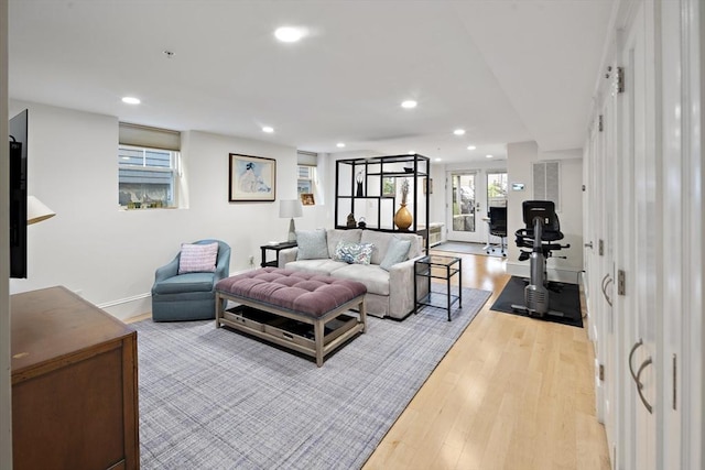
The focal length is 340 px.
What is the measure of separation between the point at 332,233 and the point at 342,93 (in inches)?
89.8

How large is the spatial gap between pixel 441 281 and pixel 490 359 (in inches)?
98.3

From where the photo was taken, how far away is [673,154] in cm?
71

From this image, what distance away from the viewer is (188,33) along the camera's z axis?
1902 mm

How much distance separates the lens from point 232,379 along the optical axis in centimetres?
253

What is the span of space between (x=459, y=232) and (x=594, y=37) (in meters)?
8.28

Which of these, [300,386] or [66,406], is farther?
[300,386]

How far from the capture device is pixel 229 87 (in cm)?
281

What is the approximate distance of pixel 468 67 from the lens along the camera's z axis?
238 cm

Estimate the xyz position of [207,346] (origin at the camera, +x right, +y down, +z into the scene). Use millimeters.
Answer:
(-1312, 1007, 3078)

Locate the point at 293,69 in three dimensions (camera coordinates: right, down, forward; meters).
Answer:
(-0.42, -1.18, 2.42)

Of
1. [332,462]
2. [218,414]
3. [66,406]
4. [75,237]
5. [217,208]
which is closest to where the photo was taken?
[66,406]

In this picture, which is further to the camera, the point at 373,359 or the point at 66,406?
the point at 373,359

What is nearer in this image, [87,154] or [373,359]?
[373,359]

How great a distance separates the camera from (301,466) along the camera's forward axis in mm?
1718

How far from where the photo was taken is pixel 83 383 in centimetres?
107

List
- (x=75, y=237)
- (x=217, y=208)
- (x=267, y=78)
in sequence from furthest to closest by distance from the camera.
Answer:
(x=217, y=208) → (x=75, y=237) → (x=267, y=78)

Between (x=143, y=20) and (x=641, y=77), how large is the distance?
7.24 ft

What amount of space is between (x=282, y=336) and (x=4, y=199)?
2.63 metres

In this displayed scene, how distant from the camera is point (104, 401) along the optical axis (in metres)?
1.12

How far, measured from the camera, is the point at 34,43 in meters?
2.01

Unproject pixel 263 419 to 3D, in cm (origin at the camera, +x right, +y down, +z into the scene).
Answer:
(-54, 112, 207)

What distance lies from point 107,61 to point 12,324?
1860 mm
